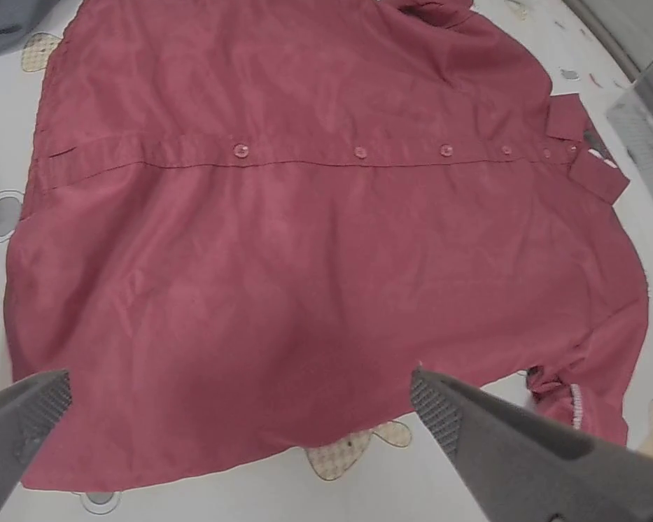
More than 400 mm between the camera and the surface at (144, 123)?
no
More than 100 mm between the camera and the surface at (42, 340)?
yes
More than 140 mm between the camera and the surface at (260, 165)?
yes
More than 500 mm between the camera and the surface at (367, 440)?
no
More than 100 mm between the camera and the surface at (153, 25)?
yes
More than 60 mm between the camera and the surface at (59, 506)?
yes
